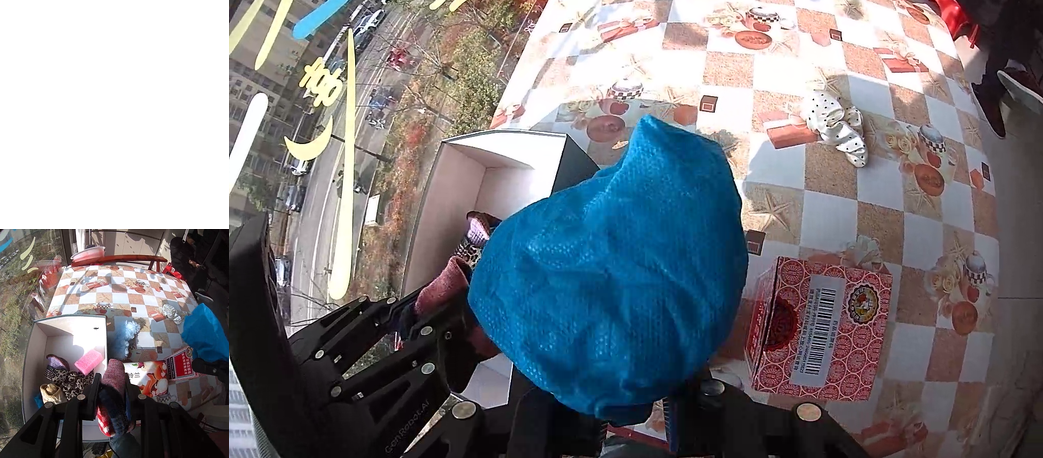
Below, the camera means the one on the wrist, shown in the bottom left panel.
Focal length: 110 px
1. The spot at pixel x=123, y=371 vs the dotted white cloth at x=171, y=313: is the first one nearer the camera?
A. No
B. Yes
B
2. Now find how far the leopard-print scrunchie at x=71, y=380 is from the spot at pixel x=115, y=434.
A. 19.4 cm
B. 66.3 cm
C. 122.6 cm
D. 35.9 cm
A
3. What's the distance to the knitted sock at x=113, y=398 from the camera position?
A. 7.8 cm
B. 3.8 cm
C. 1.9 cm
A
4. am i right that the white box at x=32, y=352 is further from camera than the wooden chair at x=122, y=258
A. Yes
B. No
B
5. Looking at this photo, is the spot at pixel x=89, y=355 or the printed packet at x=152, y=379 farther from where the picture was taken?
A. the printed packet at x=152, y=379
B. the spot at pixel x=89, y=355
B
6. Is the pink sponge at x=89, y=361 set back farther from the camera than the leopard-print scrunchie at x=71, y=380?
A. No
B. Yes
B
